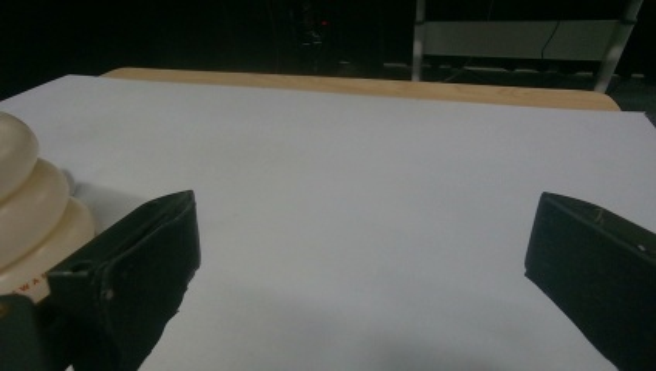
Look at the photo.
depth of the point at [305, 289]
approx. 19.0 centimeters
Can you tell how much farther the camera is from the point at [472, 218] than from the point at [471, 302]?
approx. 4.7 centimeters
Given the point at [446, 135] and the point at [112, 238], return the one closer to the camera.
the point at [112, 238]
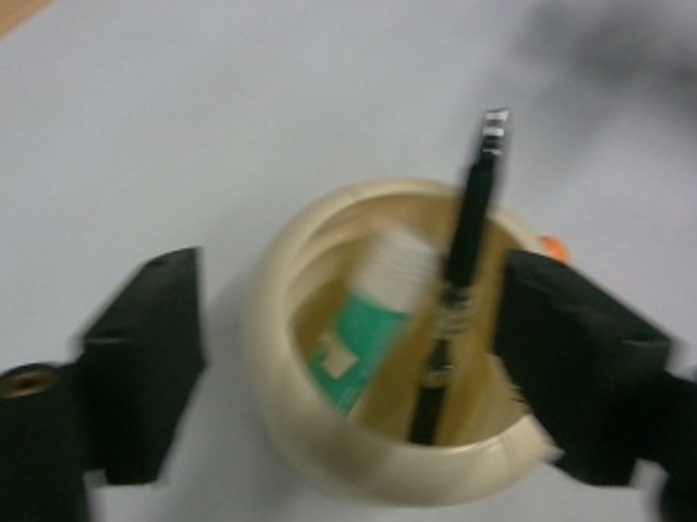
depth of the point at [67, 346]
approx. 22.4 centimeters
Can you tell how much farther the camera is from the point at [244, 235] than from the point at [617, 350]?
approx. 18.8 centimeters
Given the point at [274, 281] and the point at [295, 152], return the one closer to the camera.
the point at [274, 281]
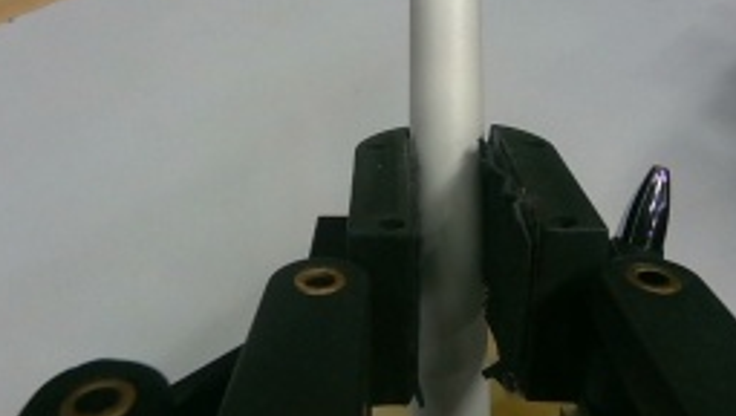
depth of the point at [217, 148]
approx. 27.9 centimeters
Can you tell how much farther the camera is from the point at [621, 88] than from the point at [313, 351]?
approx. 26.0 centimeters
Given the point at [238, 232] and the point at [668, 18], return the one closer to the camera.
the point at [238, 232]
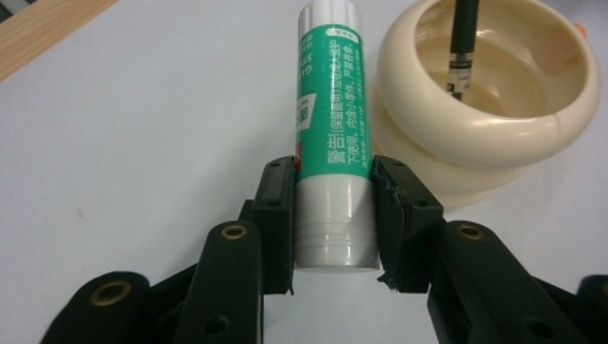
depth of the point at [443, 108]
approx. 13.4 centimeters
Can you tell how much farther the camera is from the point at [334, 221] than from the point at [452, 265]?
approx. 2.2 centimeters
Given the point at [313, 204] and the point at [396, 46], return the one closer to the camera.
the point at [313, 204]
